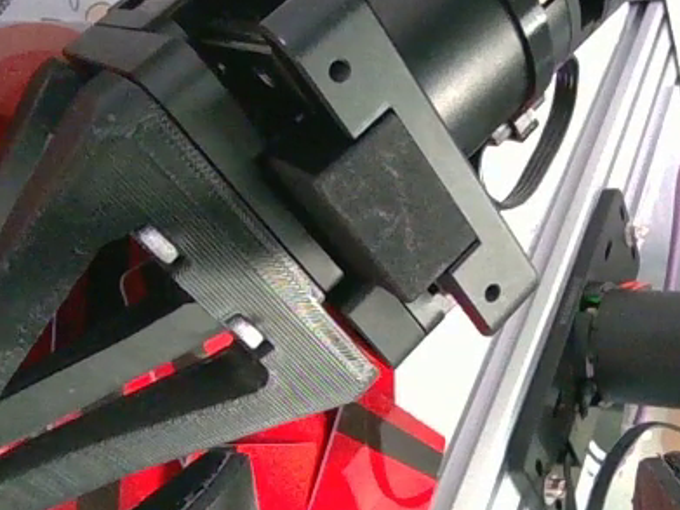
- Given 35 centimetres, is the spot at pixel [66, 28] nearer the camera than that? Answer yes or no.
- Yes
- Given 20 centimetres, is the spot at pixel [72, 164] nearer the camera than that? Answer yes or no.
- Yes
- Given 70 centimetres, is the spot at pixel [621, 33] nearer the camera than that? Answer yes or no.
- Yes
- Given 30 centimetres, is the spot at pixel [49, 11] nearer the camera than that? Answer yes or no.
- Yes
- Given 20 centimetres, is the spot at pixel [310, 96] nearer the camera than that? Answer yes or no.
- Yes
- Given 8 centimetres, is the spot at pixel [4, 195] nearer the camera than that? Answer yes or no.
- No
